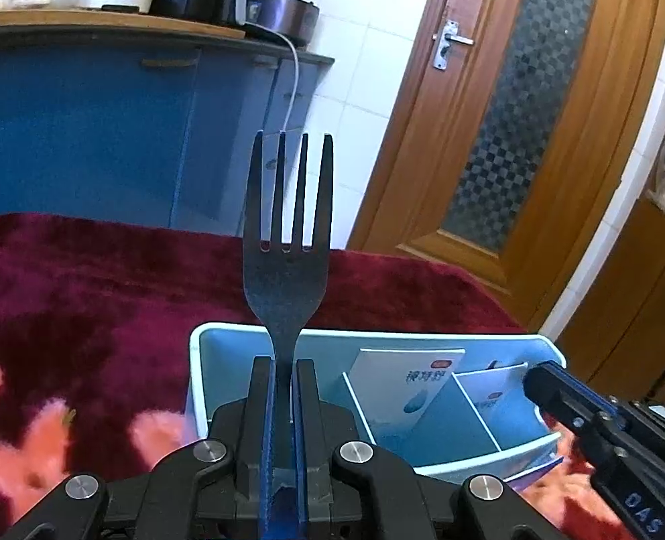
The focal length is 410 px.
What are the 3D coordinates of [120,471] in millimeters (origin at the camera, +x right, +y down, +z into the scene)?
(-111, 110, 183)

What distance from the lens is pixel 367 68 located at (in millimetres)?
1324

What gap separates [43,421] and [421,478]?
21.4 cm

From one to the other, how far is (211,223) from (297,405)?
101.8cm

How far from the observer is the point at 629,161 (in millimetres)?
1178

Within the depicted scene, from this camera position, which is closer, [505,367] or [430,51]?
[505,367]

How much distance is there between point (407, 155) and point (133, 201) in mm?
987

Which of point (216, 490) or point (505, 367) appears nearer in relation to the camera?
point (216, 490)

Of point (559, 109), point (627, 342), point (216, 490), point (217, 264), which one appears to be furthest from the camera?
point (559, 109)

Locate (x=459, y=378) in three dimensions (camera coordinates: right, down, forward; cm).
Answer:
(6.6, 5.5, 20.0)

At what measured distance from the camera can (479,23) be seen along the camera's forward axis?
3.728ft

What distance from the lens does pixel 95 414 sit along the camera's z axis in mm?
204

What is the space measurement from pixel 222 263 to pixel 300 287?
0.930ft

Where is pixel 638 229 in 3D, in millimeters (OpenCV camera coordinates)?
(1003, -123, 1072)

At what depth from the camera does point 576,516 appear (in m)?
0.24

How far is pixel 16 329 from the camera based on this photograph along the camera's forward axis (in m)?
0.22

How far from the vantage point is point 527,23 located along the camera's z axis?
1099 mm

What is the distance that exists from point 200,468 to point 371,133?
1.46 m

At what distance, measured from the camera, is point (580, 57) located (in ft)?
3.58

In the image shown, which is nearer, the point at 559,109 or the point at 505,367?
the point at 505,367

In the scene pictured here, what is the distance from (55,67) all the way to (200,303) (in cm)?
36.9

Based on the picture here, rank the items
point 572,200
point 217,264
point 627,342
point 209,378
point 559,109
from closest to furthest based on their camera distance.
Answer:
point 209,378, point 217,264, point 627,342, point 559,109, point 572,200

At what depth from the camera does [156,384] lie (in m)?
0.24
